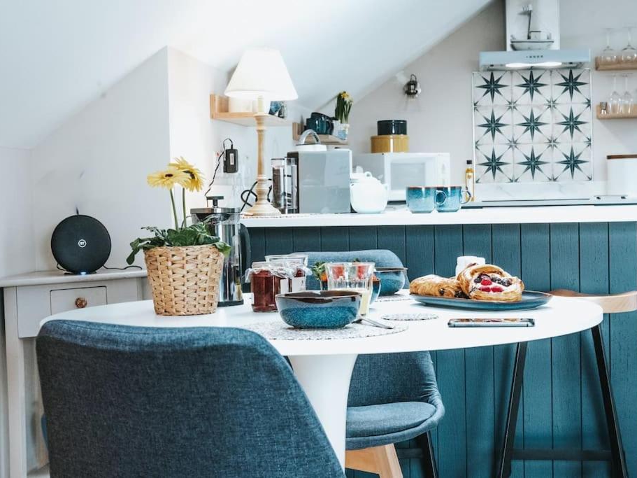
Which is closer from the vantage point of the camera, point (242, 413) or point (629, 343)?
point (242, 413)

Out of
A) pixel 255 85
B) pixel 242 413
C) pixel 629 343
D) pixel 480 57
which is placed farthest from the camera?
pixel 480 57

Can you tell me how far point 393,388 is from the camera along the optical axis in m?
2.20

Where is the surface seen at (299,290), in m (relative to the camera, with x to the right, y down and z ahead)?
(-0.04, 0.11, 1.76)

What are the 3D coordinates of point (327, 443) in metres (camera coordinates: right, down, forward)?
(0.01, 0.25, 1.02)

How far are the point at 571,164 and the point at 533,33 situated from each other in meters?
1.08

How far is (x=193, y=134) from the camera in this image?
3.44 metres

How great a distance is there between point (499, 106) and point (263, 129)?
3578 mm

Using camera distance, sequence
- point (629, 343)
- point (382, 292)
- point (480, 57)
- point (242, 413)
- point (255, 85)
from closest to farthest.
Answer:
point (242, 413), point (382, 292), point (629, 343), point (255, 85), point (480, 57)

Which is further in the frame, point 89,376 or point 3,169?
point 3,169

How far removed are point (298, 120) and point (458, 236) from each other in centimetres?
271

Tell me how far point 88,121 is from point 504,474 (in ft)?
6.46

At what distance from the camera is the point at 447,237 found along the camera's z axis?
9.50 ft

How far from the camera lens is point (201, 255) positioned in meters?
1.72

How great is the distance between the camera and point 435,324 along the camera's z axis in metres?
1.55

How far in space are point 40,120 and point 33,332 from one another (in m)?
0.78

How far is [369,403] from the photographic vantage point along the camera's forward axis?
2209mm

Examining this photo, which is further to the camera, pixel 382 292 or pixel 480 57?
pixel 480 57

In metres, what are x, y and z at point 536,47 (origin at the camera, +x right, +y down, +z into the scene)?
(1.67, -1.47, 6.32)

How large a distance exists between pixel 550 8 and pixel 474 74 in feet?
2.49

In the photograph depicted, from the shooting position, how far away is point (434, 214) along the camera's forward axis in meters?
2.86

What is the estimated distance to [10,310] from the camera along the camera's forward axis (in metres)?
2.74

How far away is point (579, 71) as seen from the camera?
6543 millimetres
